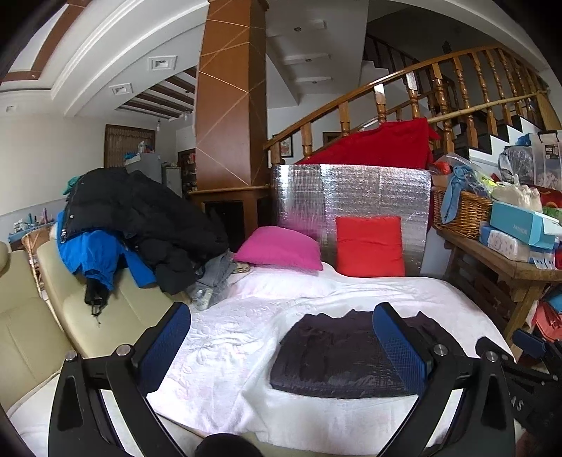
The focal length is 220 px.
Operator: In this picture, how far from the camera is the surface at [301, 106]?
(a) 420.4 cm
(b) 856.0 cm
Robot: a
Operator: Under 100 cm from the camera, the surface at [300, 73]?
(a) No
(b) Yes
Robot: a
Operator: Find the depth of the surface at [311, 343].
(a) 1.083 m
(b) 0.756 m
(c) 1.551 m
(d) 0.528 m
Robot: d
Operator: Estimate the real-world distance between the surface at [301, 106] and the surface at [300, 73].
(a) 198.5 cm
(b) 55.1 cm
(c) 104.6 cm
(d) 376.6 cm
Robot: c
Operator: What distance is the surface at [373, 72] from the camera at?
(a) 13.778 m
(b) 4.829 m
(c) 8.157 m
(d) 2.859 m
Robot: d
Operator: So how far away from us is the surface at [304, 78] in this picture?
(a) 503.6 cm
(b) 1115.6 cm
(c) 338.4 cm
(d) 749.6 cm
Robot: c
